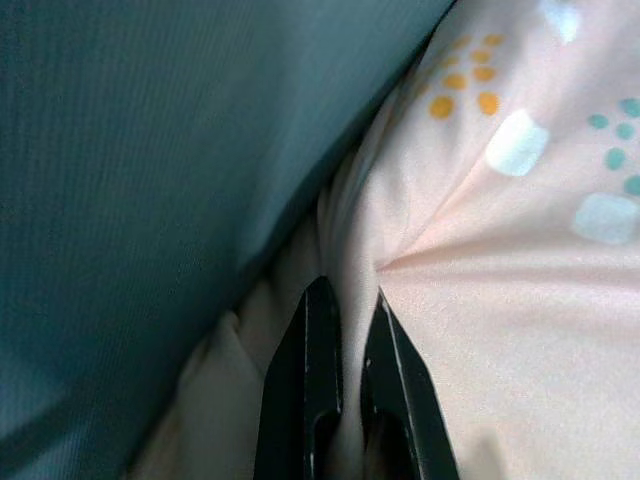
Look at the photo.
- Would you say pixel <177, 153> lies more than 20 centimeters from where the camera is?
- No
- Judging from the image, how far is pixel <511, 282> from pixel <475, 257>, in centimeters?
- Close to 1.3 centimeters.
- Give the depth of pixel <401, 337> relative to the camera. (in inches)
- Depth: 3.2 inches.
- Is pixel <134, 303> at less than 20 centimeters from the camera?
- Yes
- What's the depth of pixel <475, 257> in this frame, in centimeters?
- I'd estimate 11.5 centimeters.
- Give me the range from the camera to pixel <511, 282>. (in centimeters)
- Close to 11.5 centimeters.
